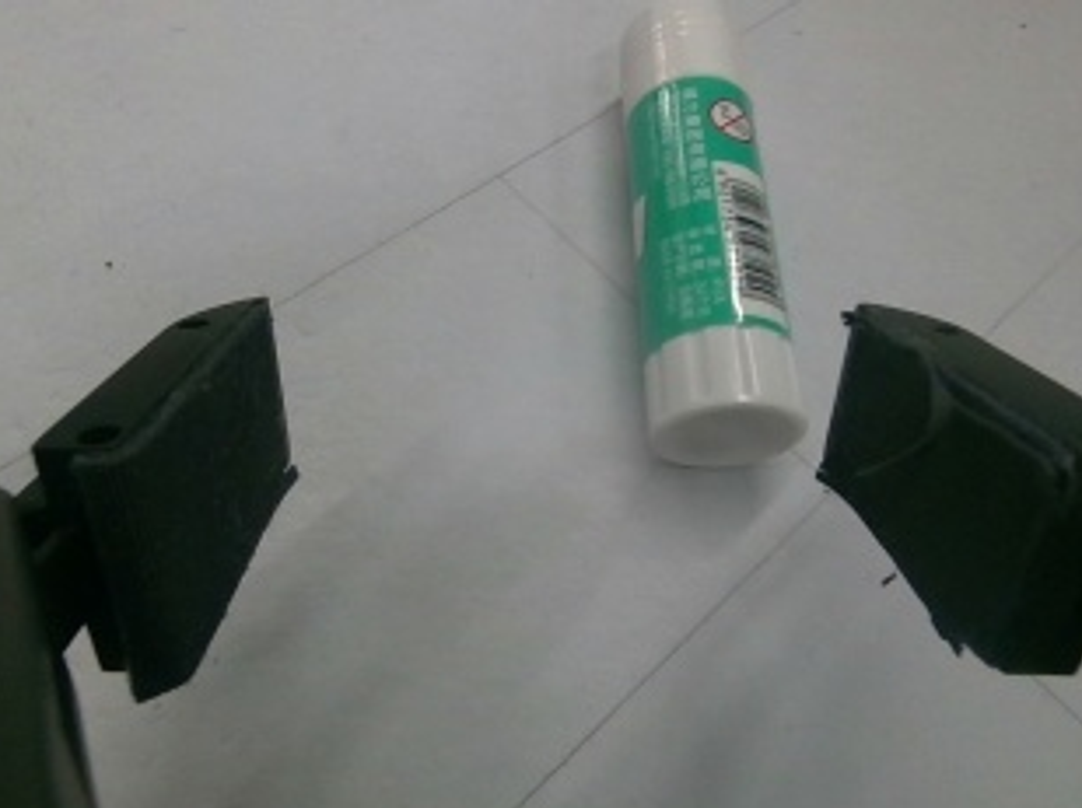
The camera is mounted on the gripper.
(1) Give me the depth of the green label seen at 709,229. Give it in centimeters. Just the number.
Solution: 12.8
